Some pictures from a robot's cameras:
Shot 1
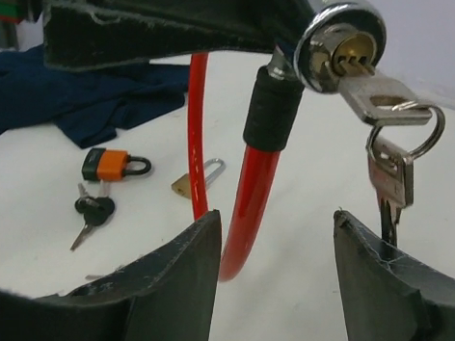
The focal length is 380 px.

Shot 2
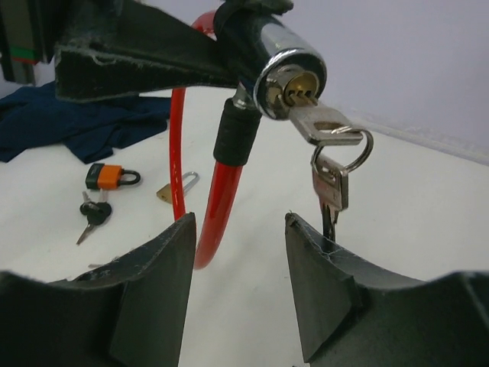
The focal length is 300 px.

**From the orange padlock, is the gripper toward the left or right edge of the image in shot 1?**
right

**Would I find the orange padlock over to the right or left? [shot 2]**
left

